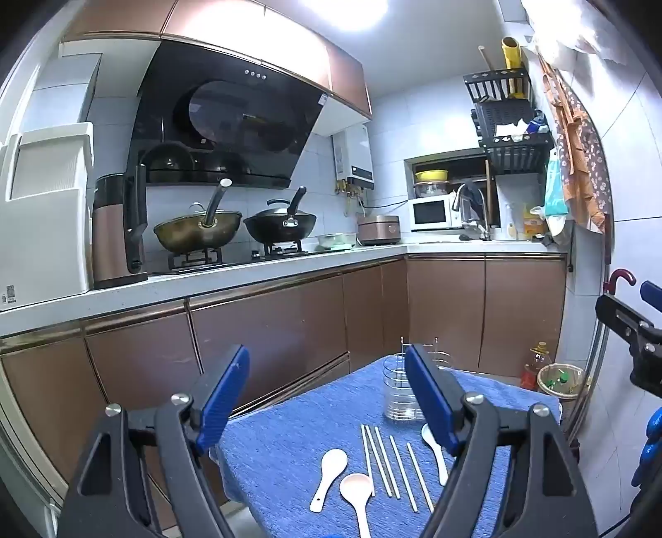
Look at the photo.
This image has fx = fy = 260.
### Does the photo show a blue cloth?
yes

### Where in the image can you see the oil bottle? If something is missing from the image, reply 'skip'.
column 536, row 364

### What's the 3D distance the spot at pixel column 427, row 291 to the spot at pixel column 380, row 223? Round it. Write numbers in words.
sixty-one centimetres

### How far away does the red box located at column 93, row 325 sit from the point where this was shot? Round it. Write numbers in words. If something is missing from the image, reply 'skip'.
skip

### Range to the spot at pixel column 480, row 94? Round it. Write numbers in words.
ninety-six centimetres

